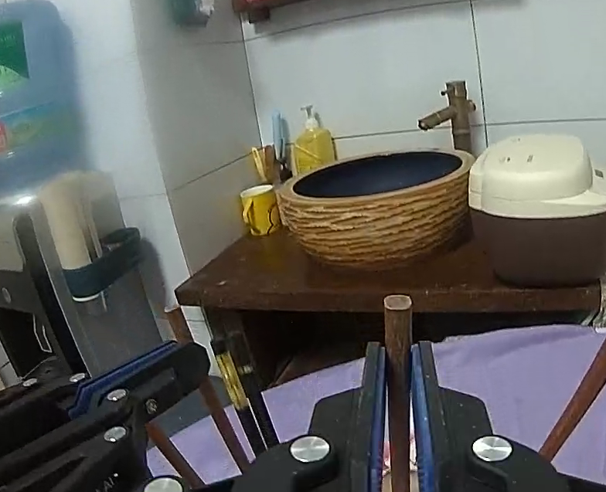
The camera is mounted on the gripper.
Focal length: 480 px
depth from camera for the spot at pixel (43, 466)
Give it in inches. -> About 4.0 inches
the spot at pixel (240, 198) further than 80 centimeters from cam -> Yes
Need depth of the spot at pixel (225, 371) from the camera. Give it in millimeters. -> About 251 millimeters
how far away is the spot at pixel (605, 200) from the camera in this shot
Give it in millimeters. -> About 552 millimeters
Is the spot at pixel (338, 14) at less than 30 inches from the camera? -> No
